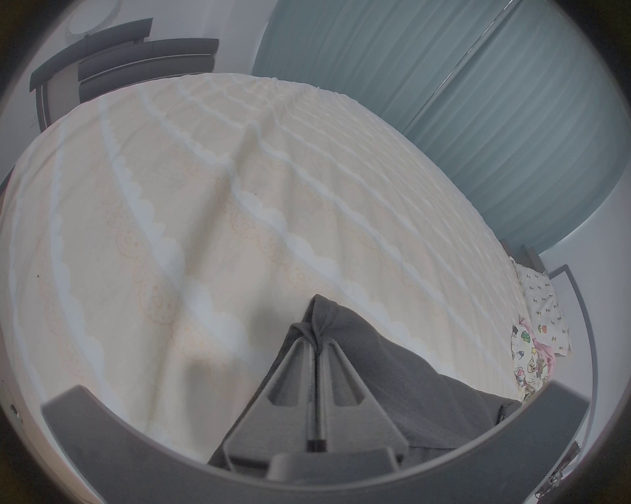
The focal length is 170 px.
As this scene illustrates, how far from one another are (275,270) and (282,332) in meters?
0.039

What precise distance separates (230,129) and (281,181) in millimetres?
102

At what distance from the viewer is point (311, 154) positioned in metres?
0.204

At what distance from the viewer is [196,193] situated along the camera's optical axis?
107 mm

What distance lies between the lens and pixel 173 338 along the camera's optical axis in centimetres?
6.5

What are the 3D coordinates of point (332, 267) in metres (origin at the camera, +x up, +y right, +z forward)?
(-0.011, 0.013, 0.129)

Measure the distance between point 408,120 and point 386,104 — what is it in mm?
207

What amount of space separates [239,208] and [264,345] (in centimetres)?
9.4

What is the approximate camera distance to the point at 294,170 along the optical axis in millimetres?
168

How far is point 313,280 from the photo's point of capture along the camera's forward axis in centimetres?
11.7

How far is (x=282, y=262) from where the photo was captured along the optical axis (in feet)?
0.373

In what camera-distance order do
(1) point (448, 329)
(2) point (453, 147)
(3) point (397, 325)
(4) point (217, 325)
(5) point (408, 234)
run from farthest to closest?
(2) point (453, 147), (5) point (408, 234), (1) point (448, 329), (3) point (397, 325), (4) point (217, 325)

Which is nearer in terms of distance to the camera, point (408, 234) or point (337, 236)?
point (337, 236)

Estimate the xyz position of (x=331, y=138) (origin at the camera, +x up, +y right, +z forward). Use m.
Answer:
(0.203, 0.030, 0.270)

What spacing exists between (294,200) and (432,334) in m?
0.188

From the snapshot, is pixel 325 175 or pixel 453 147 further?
pixel 453 147

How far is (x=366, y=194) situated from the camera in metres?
0.210

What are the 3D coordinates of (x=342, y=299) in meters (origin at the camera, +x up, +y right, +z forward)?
(-0.034, 0.020, 0.119)

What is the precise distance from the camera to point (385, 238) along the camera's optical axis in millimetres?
180

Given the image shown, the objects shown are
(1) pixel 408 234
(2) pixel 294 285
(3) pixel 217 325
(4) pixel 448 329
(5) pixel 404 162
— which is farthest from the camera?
(5) pixel 404 162

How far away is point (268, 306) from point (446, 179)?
1.072 m

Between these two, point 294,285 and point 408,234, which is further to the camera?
point 408,234

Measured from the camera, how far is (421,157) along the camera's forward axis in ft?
2.225
